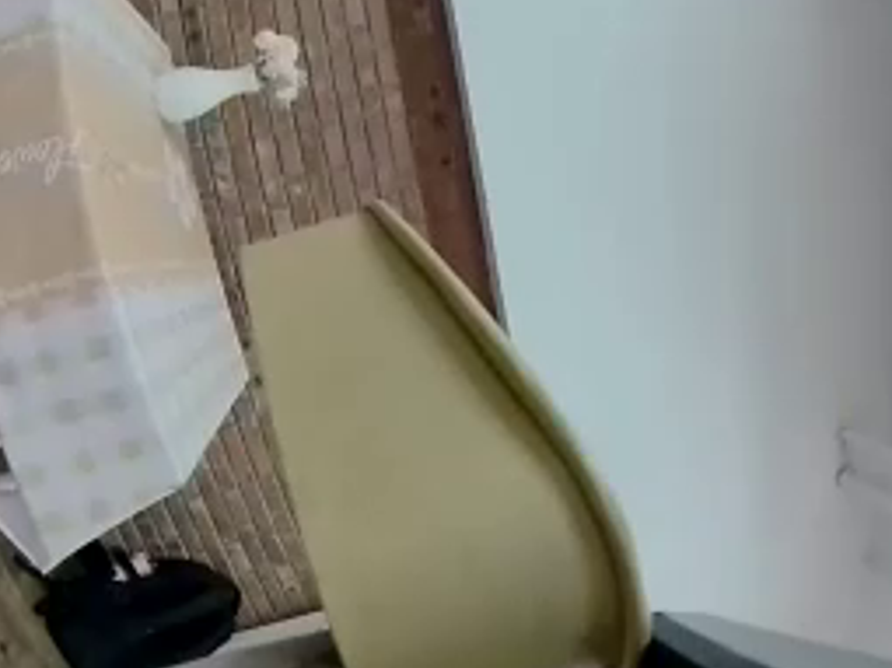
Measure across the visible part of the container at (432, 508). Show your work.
Actual size ≈ 5.0 cm
Edge pixels: (305, 549), (584, 456)
Apparent size = √((584 - 305)² + (549 - 456)²) = 294 px
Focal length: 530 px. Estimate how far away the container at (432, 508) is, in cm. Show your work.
Distance = focal length · actual size / apparent size = 530 · 5.0 / 294 = 9.0 cm
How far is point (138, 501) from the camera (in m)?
0.656
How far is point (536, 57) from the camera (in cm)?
127.1
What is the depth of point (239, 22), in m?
1.154
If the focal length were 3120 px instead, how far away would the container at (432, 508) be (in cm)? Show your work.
Distance = focal length · actual size / apparent size = 3120 · 5.0 / 294 = 53.1 cm
